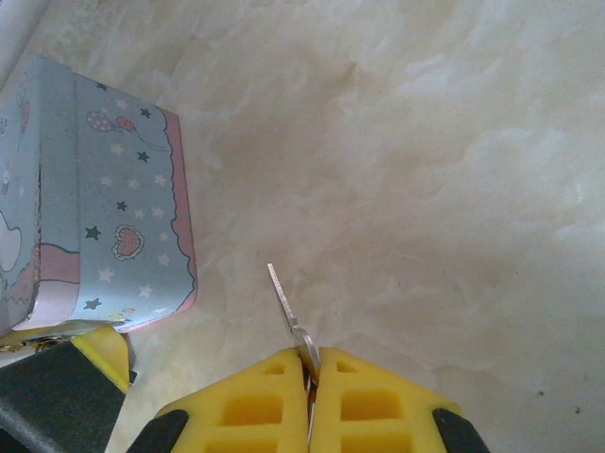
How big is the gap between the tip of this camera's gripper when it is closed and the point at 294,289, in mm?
63

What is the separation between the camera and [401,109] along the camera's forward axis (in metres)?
0.135

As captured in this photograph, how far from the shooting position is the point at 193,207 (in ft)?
0.683

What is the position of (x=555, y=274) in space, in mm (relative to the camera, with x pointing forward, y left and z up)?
(100, -68, -12)

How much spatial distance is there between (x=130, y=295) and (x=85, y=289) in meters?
0.020

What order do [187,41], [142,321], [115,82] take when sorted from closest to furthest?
[142,321] < [187,41] < [115,82]

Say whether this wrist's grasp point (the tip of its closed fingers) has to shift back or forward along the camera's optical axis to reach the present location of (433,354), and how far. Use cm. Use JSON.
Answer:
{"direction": "forward", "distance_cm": 2.4}

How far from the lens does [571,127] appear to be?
0.332 feet

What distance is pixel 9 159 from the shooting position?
0.180 metres

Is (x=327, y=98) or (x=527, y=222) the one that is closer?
(x=527, y=222)

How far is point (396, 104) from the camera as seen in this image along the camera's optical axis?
136 mm

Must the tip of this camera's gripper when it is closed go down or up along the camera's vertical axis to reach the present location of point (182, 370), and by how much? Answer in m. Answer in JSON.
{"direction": "down", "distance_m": 0.039}

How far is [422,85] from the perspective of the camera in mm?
131

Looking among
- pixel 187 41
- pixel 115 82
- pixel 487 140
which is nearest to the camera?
pixel 487 140

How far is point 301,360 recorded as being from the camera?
84 millimetres

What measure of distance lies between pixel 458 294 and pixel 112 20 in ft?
1.165

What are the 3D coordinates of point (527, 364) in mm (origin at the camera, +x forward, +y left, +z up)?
(101, -62, -37)

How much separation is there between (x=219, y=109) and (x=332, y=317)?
0.428 ft

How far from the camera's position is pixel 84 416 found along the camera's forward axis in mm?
157

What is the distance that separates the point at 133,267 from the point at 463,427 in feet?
0.504

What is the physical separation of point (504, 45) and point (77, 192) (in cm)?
17.4

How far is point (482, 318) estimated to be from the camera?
11.0 cm

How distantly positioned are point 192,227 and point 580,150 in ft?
0.573

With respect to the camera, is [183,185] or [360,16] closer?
[360,16]

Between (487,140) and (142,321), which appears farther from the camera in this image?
(142,321)

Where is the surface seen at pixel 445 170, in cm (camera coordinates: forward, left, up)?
(12.2, -4.7, 2.0)

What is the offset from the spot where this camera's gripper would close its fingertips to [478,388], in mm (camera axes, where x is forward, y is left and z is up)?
(15, -51, -11)
